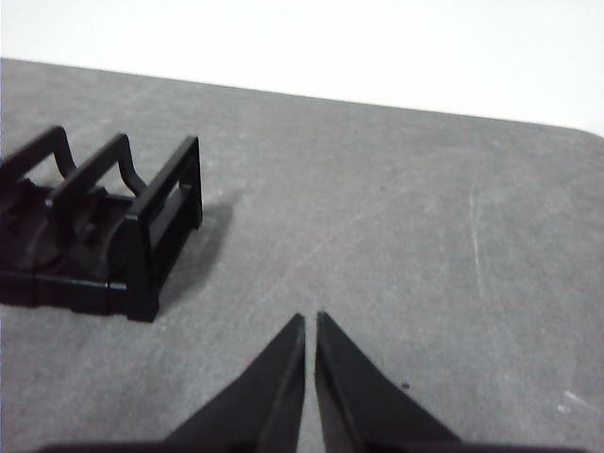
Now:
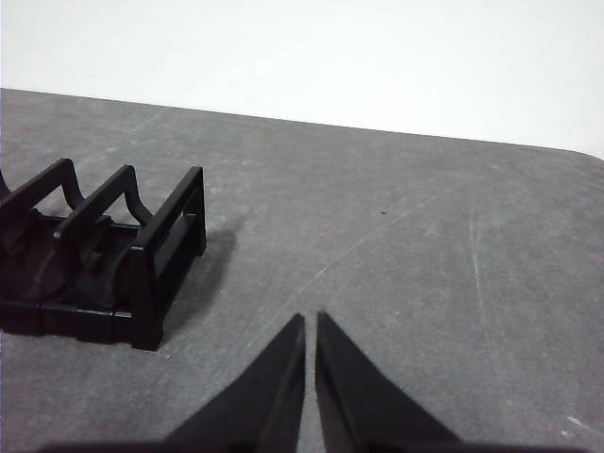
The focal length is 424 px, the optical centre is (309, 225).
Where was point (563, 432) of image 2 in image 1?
[560, 407]
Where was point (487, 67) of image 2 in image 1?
[491, 40]
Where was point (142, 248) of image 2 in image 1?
[136, 217]
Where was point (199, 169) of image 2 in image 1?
[195, 139]
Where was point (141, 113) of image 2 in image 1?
[135, 84]
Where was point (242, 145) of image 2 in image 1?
[239, 118]
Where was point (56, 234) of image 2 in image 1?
[48, 202]
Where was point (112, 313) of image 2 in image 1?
[107, 285]
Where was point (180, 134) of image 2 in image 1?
[176, 106]
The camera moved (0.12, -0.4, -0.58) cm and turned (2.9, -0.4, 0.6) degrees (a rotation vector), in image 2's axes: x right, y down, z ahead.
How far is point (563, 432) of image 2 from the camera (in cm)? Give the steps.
In image 1: (560, 407)
Lens distortion: small
Without the rotation = (560, 407) rotated by (-2.9, 0.4, -0.6) degrees = (572, 431)
Disparity in x = 572 - 563 = 9 px, too small to triangulate
Estimated depth: about 24.9 cm
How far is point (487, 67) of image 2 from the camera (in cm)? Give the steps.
In image 1: (491, 40)
Lens distortion: small
Without the rotation = (491, 40) rotated by (-2.9, 0.4, -0.6) degrees = (489, 63)
Disparity in y = 63 - 67 = -4 px, too small to triangulate
Estimated depth: about 66.2 cm
